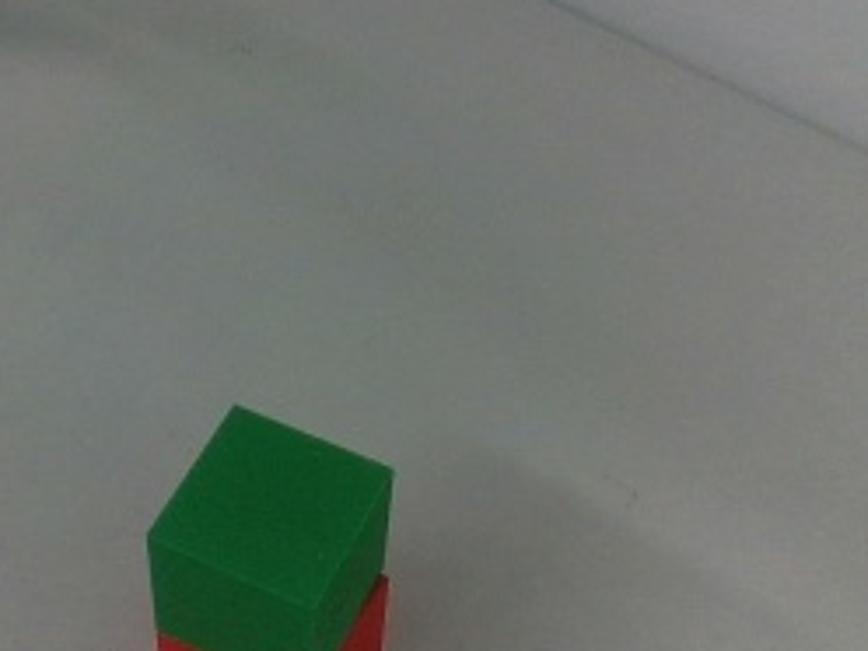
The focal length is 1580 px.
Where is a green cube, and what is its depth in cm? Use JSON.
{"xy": [271, 526], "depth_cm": 41.6}
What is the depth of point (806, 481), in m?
0.552
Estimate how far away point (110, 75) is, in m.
0.685
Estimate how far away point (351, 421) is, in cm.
56.5
